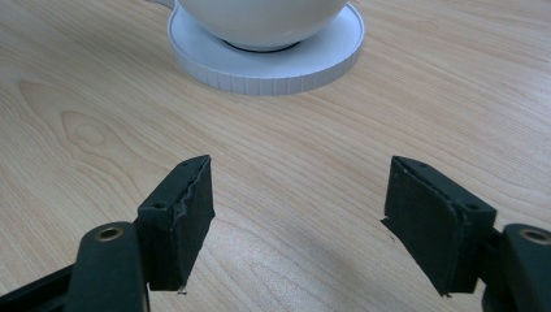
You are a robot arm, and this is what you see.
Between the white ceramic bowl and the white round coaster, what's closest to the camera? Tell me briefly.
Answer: Looks like the white ceramic bowl.
